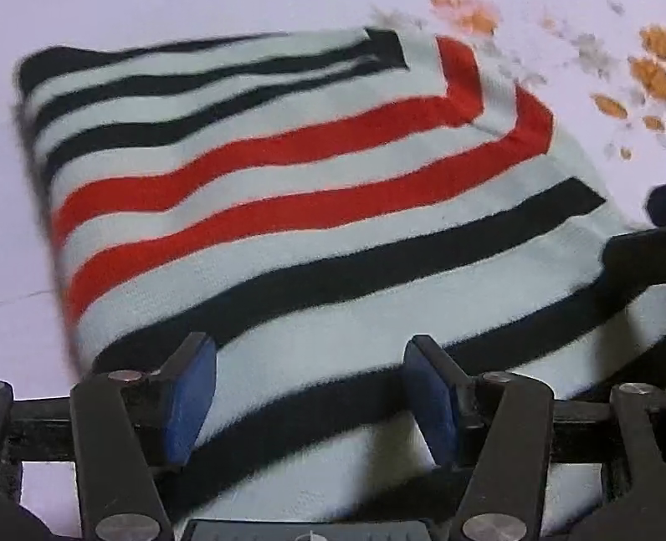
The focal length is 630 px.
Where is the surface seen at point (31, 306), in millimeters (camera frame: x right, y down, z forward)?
(-131, 18, 252)

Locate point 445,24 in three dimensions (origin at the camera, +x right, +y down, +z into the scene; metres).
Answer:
(0.088, -0.188, 0.453)

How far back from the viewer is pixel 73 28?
419 mm

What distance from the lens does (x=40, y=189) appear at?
30.0 cm

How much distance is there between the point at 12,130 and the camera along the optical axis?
0.33 m

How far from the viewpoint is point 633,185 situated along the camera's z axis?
0.33m

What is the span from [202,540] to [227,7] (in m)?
0.46

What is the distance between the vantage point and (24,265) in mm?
265

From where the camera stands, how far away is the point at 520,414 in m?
0.09

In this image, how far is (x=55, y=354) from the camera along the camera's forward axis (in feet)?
0.78

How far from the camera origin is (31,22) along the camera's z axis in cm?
42.3

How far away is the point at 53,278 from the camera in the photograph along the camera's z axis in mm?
263

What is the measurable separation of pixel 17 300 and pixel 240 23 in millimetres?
276

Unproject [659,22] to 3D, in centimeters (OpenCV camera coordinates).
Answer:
(31.6, -22.7, 50.6)

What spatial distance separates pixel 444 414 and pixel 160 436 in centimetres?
5.1
